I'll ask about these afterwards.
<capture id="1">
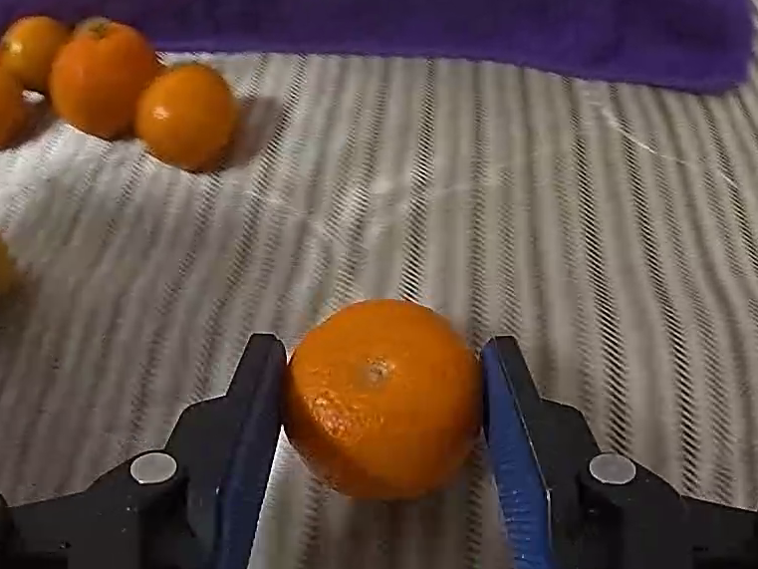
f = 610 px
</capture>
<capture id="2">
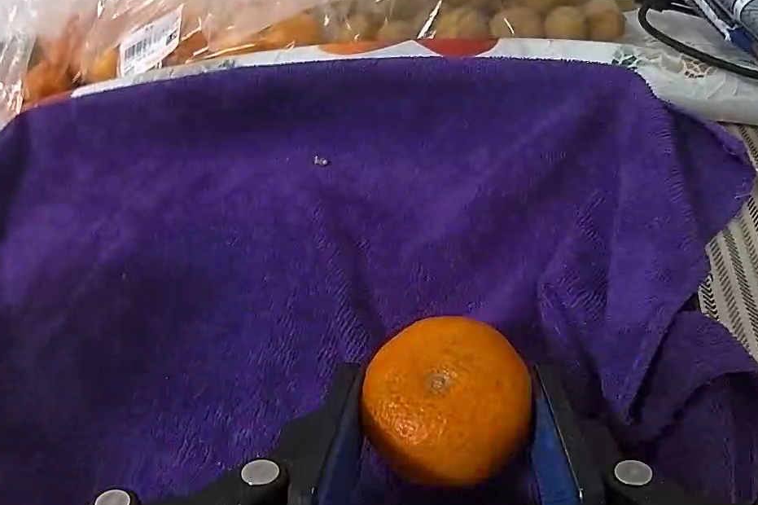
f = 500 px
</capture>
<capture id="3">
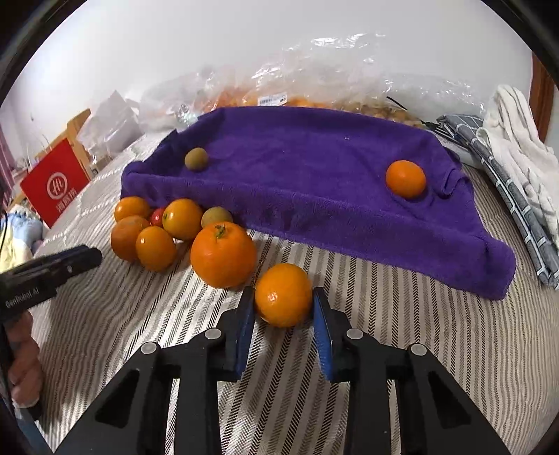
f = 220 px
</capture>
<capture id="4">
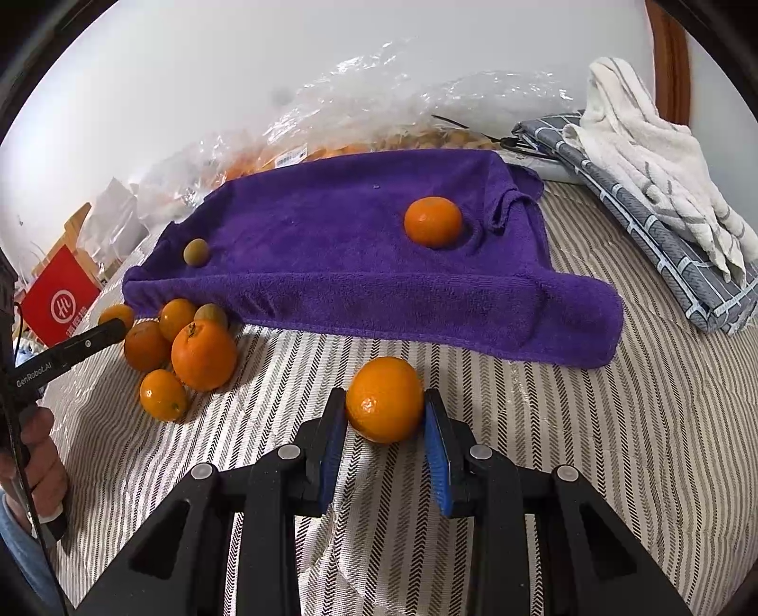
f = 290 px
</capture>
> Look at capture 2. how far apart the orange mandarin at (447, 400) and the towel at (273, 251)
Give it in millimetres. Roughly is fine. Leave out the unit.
97
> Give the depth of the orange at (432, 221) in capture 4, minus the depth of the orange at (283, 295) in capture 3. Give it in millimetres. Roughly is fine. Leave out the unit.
73
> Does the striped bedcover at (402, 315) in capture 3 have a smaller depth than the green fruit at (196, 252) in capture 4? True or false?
True.
